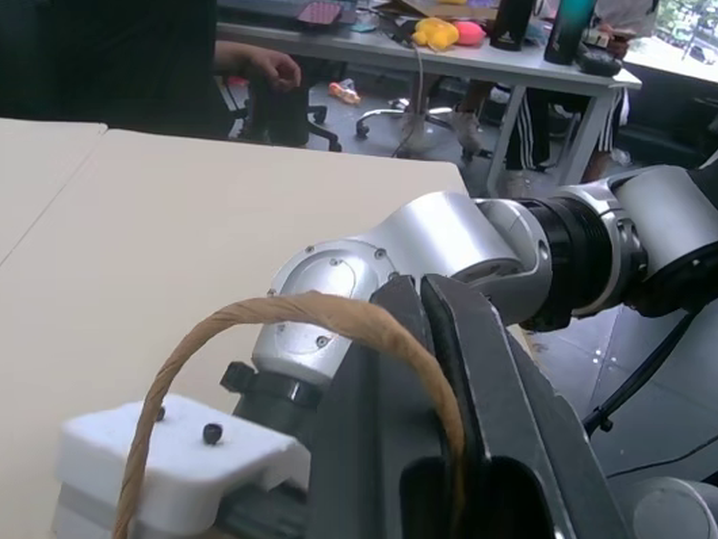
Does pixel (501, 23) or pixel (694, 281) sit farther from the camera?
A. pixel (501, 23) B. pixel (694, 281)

A.

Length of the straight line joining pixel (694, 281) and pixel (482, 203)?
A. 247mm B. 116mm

B.

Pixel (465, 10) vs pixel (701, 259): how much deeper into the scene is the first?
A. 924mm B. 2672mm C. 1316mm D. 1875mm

A.

